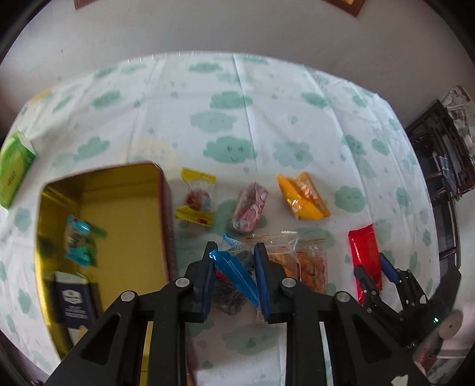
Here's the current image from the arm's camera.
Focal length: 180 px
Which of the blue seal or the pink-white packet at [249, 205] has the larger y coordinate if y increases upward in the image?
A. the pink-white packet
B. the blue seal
A

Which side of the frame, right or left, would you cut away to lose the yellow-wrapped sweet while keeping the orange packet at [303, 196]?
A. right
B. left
B

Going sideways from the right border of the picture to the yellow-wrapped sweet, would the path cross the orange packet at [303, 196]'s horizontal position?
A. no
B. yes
B

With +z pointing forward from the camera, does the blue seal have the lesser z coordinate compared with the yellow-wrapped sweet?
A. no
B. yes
B

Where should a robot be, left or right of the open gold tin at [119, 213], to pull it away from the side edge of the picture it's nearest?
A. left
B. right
B

